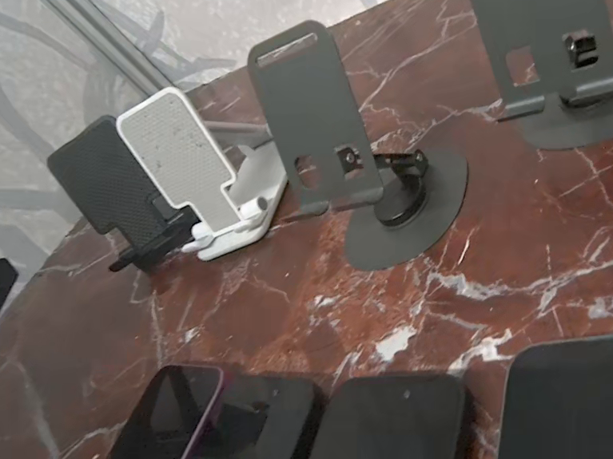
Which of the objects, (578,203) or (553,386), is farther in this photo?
(578,203)

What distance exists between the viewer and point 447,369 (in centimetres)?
22.1

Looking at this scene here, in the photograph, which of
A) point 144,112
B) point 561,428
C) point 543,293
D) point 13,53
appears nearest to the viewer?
point 561,428

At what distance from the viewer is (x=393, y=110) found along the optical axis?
39.1 centimetres

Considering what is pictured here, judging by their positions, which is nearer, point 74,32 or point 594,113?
point 594,113

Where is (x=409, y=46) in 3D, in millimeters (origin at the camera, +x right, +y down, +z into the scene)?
(86, -143, 442)

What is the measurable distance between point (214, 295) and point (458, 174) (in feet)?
0.615

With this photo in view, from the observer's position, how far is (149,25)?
0.807 meters

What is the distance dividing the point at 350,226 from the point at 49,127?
594 millimetres

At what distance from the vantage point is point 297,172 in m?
0.292

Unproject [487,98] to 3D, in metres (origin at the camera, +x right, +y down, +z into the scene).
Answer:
(0.112, -0.077, 0.319)

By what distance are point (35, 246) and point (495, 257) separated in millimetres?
677

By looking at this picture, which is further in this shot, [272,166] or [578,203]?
[272,166]

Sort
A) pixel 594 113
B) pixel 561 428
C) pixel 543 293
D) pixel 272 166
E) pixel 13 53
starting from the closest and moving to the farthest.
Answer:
pixel 561 428 → pixel 543 293 → pixel 594 113 → pixel 272 166 → pixel 13 53

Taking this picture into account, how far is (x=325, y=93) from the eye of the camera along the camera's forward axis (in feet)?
0.848

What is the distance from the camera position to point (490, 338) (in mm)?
214

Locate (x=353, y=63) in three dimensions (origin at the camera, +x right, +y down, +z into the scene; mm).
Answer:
(45, -142, 496)

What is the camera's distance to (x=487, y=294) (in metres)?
0.229

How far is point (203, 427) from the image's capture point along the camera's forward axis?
0.296 meters

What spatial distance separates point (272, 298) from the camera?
1.134ft

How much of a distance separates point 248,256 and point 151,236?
4.67 inches

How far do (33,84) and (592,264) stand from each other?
77.1 centimetres

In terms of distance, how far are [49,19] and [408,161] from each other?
2.189ft
